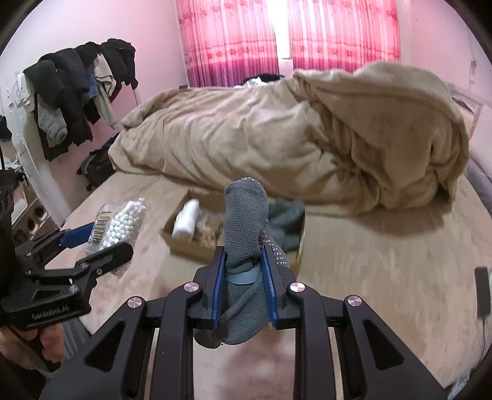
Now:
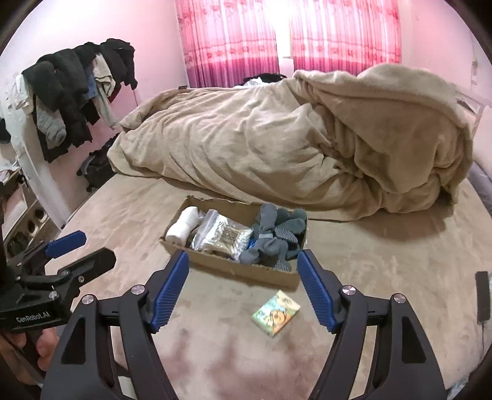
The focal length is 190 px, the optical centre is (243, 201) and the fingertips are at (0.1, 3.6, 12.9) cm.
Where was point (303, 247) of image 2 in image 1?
[301, 240]
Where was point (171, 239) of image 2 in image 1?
[179, 234]
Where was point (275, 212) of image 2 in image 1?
[270, 205]
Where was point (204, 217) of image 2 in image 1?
[204, 212]
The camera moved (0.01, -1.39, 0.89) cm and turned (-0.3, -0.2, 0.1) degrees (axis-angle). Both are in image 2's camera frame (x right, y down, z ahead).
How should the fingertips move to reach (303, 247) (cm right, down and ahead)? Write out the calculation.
Match in image 1: (301, 240)
Lens distortion: small
With the camera's turn undone = (301, 240) rotated by (0.3, 0.2, -0.1) degrees = (302, 239)
Parallax in y = 239 − 247 = -8 px, too small to triangulate
Depth by eye ≈ 28.5 cm
Right of the camera ≈ 9.6 cm
Down from the camera ≈ 7.3 cm
From the fingertips = (right, down, depth) − fingertips = (9.6, 7.3, 28.5) − (0.1, 3.6, 12.9) = (9.5, 3.7, 15.6) cm
Between the fingers? no
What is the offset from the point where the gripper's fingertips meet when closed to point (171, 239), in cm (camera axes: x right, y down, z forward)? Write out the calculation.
Match in image 1: (179, 234)
Lens distortion: small
With the camera's turn undone = (179, 234) rotated by (0.3, 0.2, -0.1) degrees = (180, 233)
Parallax in x = 180 − 171 = 9 px, too small to triangulate
Depth by eye ≈ 31.5 cm
Right of the camera ≈ -12.7 cm
Down from the camera ≈ 6.7 cm
From the fingertips = (right, down, depth) − fingertips = (-12.7, 6.7, 31.5) − (0.1, 3.6, 12.9) = (-12.8, 3.1, 18.6) cm
Between the fingers? no
